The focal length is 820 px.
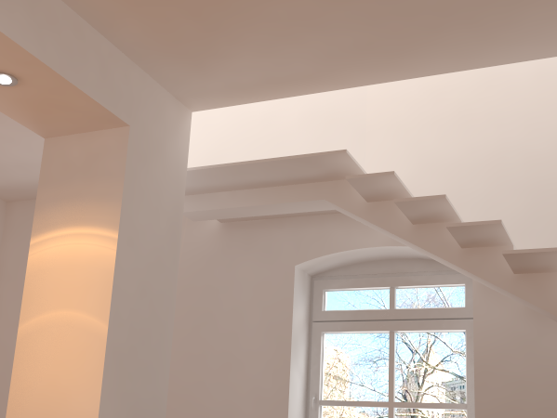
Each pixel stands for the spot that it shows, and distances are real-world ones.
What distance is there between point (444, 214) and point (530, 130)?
4.11ft

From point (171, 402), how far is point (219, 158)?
6.63 ft

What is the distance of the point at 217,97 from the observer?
5328 millimetres

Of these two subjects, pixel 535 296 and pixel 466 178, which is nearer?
pixel 535 296

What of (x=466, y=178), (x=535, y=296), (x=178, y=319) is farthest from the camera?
(x=178, y=319)

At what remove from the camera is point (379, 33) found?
4513mm

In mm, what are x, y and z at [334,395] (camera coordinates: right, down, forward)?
(538, 1806, 7992)

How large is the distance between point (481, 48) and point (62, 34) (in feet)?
7.40

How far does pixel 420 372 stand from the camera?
775 centimetres

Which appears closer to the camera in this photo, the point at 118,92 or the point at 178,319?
the point at 118,92

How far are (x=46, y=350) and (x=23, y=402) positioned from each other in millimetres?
313

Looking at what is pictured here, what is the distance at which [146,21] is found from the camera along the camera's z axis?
4.47m

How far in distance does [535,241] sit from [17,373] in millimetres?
3434

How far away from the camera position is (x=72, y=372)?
14.5 ft

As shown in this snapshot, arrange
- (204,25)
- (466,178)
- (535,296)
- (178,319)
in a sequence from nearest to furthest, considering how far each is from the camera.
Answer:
(204,25) < (535,296) < (466,178) < (178,319)

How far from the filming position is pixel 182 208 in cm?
532

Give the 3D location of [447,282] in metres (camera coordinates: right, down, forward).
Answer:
(1.23, 0.54, 6.10)

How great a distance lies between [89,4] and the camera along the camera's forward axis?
432cm

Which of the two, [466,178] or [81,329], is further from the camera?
[466,178]

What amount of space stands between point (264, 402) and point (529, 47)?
3.05m

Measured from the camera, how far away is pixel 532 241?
5.64 m

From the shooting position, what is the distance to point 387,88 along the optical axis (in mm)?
6421

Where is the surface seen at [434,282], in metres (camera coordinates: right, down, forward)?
(1.14, 0.54, 6.14)
